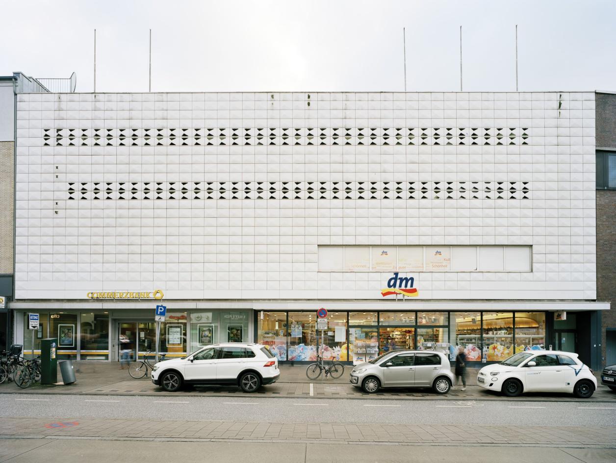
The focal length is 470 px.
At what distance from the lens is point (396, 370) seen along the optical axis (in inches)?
630

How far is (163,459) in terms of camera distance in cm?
810

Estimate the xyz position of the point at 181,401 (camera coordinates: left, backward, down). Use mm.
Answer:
(3759, -14062, 5039)

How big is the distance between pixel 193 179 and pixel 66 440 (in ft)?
52.2

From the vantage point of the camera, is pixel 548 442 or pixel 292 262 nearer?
pixel 548 442

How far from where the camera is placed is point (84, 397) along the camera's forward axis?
14719 millimetres

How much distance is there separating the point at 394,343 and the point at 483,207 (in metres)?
8.02

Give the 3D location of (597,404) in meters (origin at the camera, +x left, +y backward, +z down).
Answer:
(-8.94, -14.64, 5.35)

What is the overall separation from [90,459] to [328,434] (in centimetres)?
450

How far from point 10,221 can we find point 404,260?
19.8 metres

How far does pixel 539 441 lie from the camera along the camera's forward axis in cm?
962

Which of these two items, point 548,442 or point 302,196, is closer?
point 548,442

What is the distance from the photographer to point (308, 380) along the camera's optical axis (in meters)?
18.6

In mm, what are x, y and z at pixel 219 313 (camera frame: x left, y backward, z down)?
(4389, -23516, 4073)

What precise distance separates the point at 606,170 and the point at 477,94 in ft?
24.6

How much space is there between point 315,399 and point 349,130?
45.1 ft

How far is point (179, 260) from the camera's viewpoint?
2338 centimetres

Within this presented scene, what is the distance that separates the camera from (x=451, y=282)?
23.0 meters

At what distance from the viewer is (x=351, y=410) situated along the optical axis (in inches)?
511

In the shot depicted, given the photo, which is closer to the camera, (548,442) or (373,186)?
(548,442)

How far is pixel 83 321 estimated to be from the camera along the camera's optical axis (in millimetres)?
23906
